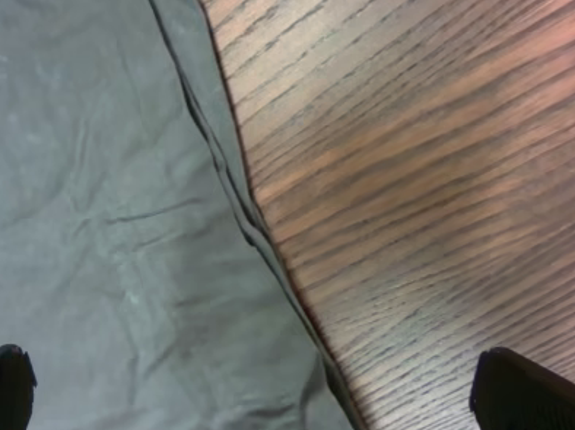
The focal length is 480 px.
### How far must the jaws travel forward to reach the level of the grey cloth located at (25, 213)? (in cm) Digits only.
11.9

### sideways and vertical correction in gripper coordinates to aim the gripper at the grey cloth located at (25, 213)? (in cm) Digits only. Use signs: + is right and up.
[-10.3, -2.3]

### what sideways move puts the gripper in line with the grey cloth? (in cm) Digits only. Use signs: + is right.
-10.3

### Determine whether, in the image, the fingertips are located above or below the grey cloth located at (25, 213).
below

